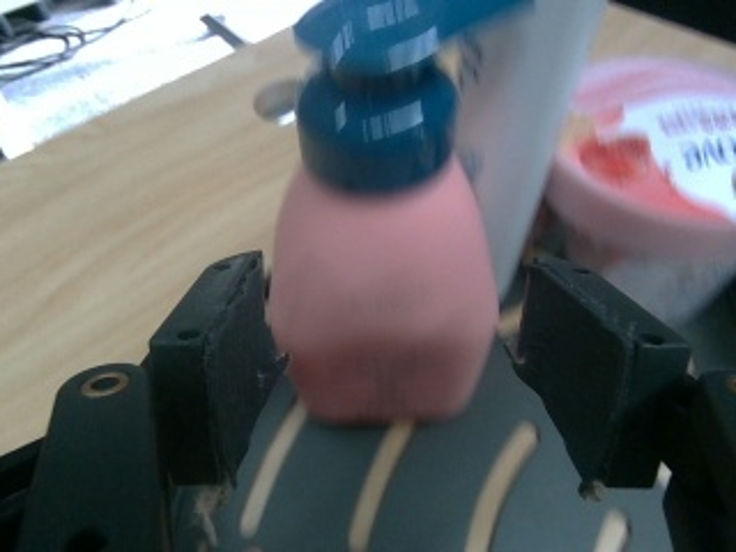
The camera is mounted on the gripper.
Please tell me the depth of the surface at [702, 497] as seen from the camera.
2.6 inches
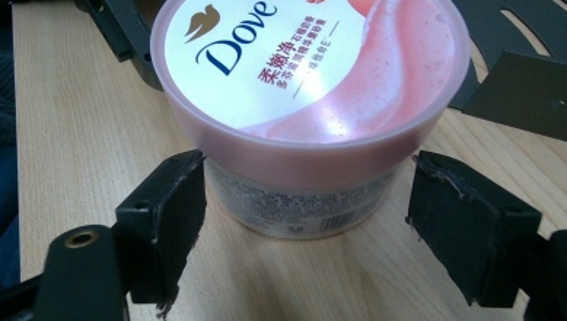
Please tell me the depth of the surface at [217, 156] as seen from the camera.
3.3 inches
